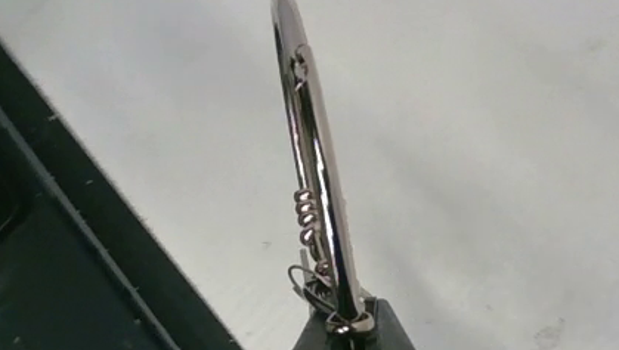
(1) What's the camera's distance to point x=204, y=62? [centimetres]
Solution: About 37.0 centimetres
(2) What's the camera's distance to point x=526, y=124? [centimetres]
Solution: About 30.0 centimetres
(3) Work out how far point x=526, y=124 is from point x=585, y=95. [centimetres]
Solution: About 3.0 centimetres
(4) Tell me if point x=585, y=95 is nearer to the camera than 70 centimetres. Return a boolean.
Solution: True
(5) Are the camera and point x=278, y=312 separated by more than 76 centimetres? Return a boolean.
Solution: False
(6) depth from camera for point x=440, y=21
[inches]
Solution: About 12.9 inches
